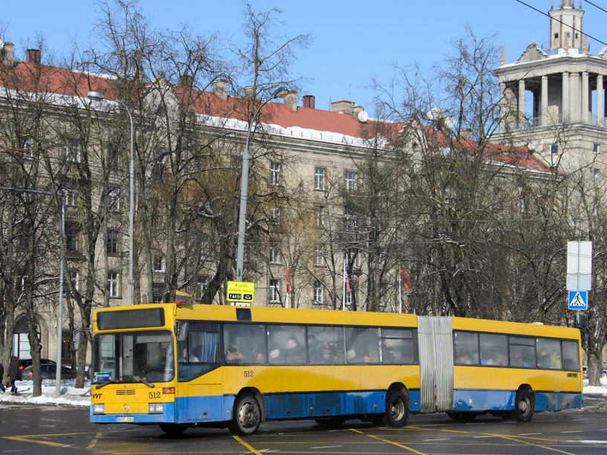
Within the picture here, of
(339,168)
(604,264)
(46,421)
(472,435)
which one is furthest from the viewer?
(339,168)

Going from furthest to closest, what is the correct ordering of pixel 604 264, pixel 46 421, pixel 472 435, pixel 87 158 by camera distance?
pixel 604 264, pixel 87 158, pixel 46 421, pixel 472 435

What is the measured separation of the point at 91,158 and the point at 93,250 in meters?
3.65

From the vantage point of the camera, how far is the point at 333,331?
24.0 meters

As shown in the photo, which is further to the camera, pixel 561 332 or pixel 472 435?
pixel 561 332

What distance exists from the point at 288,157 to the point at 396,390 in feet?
57.4

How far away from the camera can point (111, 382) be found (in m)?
21.0

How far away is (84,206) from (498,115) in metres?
16.4

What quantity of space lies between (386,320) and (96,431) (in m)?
7.23

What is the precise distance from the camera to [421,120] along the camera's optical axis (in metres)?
41.6

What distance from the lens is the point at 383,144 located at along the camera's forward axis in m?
50.7

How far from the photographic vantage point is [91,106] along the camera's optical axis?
40036 mm

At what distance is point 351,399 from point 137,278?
20.7 meters

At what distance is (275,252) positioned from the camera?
206ft

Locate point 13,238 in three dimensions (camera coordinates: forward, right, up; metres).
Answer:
(41.96, -11.52, -0.45)

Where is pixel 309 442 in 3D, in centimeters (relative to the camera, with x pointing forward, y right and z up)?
(2007, 11, -408)

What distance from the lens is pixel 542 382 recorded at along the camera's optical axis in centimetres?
2906

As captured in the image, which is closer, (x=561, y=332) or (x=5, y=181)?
(x=561, y=332)

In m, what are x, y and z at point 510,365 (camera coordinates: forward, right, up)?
(28.15, 5.50, -3.66)

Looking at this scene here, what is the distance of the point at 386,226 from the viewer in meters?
45.5

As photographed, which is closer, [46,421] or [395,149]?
[46,421]

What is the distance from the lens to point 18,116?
3842 cm

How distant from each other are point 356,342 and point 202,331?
4.64m
